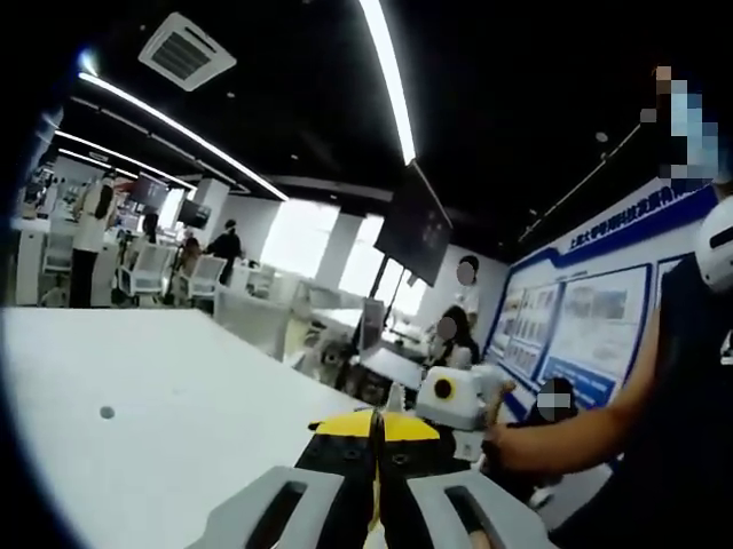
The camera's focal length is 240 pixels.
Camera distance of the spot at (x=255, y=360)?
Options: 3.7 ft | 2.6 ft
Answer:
2.6 ft
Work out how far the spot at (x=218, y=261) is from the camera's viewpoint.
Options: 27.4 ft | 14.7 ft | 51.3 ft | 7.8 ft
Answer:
7.8 ft
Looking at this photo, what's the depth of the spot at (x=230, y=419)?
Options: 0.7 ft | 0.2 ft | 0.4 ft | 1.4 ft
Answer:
1.4 ft
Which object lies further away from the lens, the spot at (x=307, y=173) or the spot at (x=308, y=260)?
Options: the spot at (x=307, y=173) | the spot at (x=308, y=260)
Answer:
the spot at (x=308, y=260)
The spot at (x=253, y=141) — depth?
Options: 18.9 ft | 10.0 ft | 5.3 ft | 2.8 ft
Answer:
10.0 ft
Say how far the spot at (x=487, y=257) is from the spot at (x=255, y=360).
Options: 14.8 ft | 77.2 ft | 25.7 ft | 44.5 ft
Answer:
14.8 ft
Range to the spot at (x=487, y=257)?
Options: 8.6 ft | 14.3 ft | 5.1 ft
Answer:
14.3 ft
